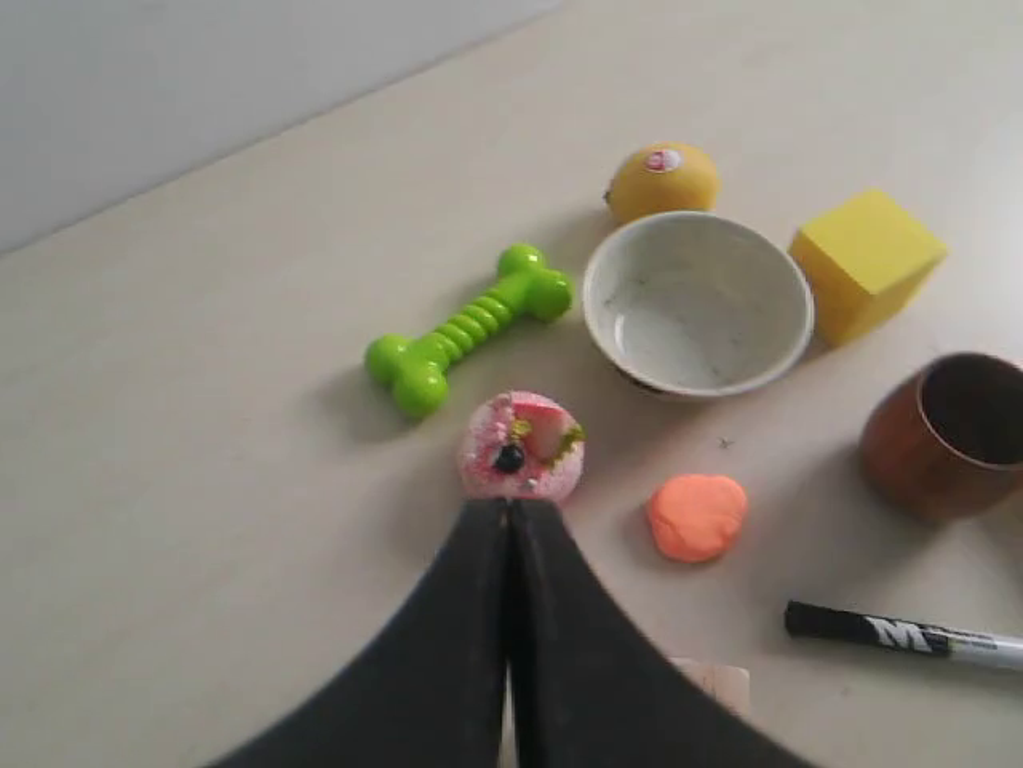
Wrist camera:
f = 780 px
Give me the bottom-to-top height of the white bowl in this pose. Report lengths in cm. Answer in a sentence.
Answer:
It stands 5.1cm high.
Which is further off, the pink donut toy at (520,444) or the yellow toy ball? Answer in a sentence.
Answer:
The farther one is the yellow toy ball.
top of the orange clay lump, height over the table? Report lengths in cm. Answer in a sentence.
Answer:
Its top is 1.7cm up.
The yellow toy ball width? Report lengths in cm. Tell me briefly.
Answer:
Around 4.4cm across.
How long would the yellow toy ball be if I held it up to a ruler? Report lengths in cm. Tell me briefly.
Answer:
Estimated 7.0cm.
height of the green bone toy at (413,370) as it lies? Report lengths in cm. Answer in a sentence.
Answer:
Its top is 2.9cm up.
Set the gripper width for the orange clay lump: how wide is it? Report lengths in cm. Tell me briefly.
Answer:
Somewhere near 4.9cm.
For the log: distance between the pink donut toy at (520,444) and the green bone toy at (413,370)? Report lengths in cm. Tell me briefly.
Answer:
Just about 8.4cm.
